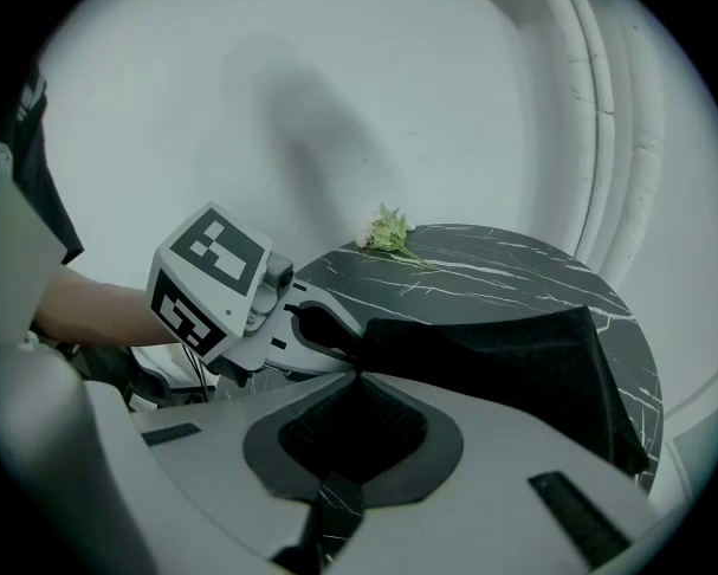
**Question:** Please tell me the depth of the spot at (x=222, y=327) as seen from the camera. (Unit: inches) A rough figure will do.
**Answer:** 3

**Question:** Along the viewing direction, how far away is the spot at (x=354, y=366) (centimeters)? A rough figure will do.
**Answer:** 15

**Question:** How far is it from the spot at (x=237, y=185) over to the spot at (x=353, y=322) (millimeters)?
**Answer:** 518

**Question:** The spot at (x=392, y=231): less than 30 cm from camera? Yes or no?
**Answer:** no

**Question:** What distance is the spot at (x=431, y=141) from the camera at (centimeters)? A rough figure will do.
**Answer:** 43

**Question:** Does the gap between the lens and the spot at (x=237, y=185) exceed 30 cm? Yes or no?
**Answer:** yes

